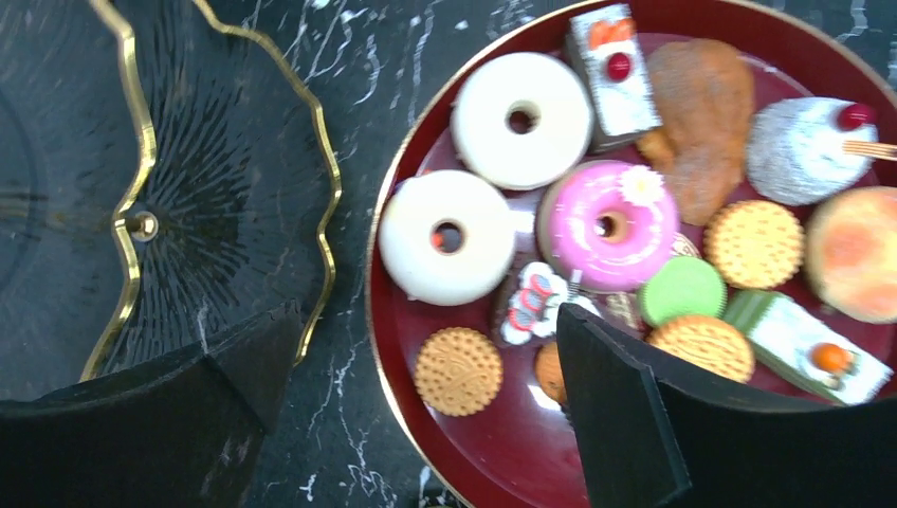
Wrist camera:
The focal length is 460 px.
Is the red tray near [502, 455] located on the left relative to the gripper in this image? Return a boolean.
false

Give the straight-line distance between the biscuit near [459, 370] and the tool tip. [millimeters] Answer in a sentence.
The distance from the fingertips to the biscuit near [459, 370] is 109 millimeters.

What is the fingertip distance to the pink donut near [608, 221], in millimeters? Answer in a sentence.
The distance from the fingertips to the pink donut near [608, 221] is 136 millimeters.

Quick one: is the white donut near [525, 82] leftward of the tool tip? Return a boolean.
false

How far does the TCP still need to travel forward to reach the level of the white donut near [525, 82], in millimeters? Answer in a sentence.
The forward distance from the fingertips along the tool axis to the white donut near [525, 82] is 131 millimeters.

